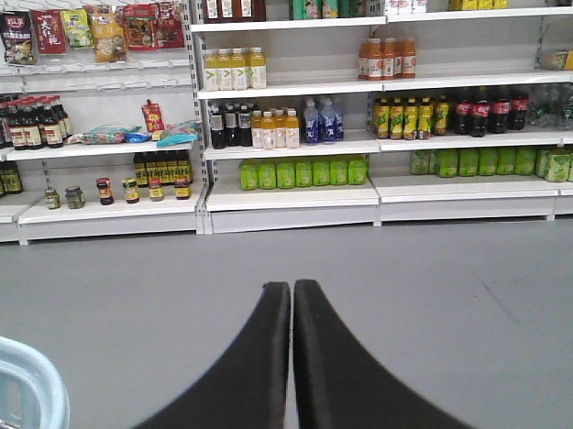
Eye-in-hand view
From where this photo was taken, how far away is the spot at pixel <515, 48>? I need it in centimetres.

Looks like 240.3 cm.

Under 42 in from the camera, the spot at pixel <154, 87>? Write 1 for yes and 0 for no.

0

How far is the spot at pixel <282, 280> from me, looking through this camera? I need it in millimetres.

The spot at pixel <282, 280> sits about 1950 mm away.

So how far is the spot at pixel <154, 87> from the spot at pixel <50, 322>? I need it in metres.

About 1.336 m apart.

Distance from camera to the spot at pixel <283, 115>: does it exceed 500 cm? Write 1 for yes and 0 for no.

0

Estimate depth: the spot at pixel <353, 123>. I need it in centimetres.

I'd say 256.4 cm.

